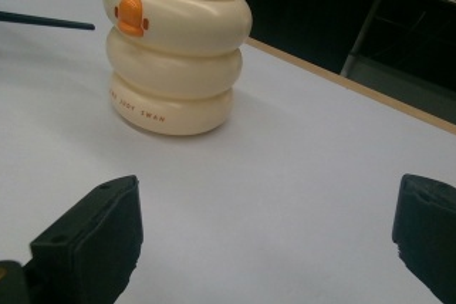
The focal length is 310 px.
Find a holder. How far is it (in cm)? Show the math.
Pixel: (176, 64)
Edges: (112, 68), (240, 68)
Apparent size = 240 - 112 = 128 px
Physical size: about 9.2 cm
Depth = focal length * physical size / apparent size = 310 * 9.2 / 128 = 22.3 cm
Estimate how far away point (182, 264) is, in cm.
16.4
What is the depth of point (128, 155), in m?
0.22
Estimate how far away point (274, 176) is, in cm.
23.7
